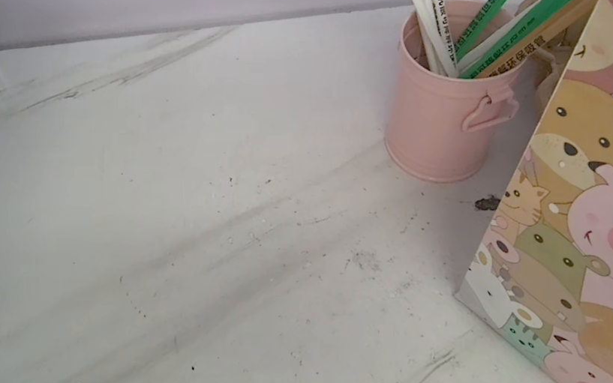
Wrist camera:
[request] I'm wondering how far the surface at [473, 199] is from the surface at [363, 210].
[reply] Around 9.4 centimeters.
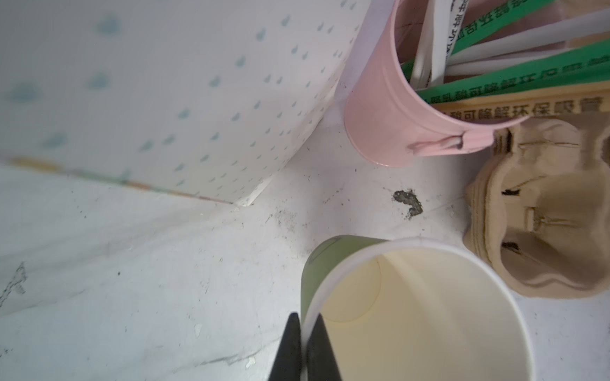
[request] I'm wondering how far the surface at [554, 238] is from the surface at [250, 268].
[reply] Around 27.0 centimeters.
